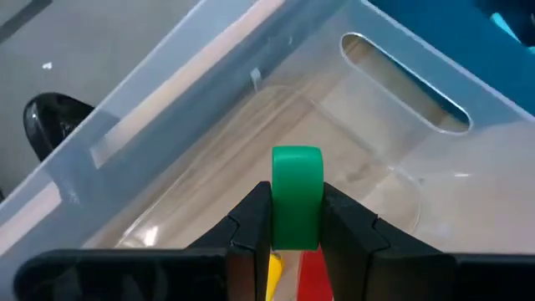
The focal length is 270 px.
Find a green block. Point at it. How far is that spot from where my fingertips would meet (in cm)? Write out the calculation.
Where the fingertips would meet: at (294, 200), depth: about 11.0 cm
Green block: at (296, 160), depth: about 9.0 cm
Forward = object depth - fingertip depth = 9.0 - 11.0 = -2.0 cm
Right of the fingertips: about -0.1 cm
Down from the fingertips: about -1.7 cm
Distance = sqrt(forward^2 + right^2 + down^2) = sqrt((-2.0)^2 + (-0.1)^2 + (-1.7)^2) = 2.6 cm
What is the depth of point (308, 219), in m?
0.091
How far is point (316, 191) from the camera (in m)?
0.090
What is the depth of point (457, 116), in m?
0.158
